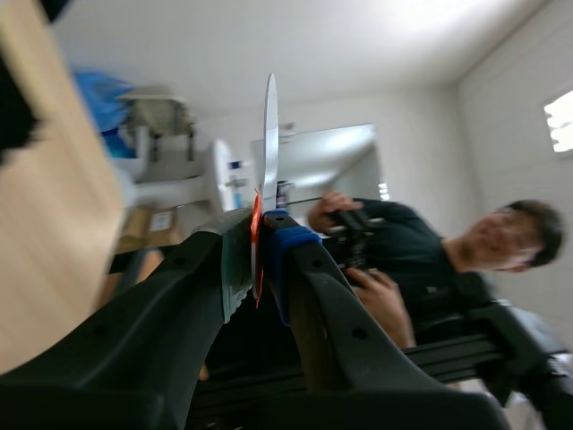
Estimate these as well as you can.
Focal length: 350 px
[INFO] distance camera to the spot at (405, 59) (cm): 199
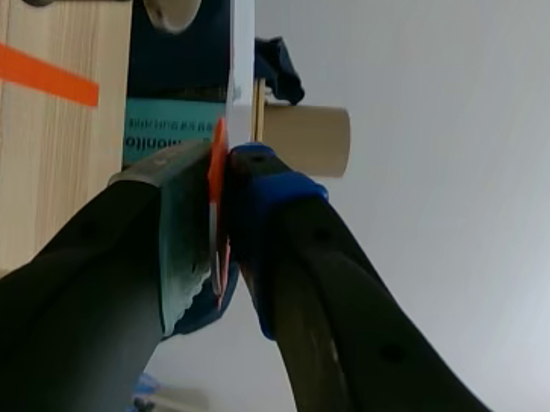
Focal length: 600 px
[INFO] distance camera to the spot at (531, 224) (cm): 131
